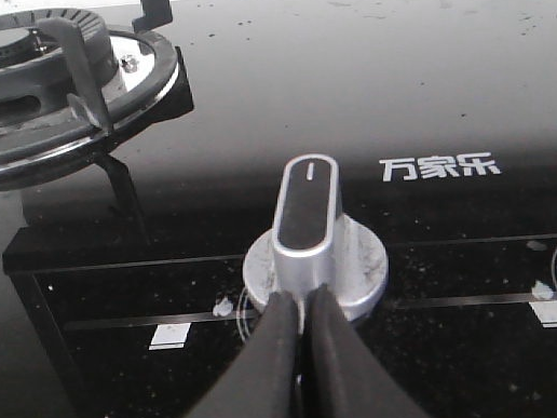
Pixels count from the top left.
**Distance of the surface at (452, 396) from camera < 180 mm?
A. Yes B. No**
A.

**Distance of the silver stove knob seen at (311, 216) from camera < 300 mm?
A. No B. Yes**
B.

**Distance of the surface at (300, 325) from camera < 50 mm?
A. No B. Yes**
A.

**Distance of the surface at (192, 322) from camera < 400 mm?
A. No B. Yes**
B.

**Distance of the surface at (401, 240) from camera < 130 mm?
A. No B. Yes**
A.

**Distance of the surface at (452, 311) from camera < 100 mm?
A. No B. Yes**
A.

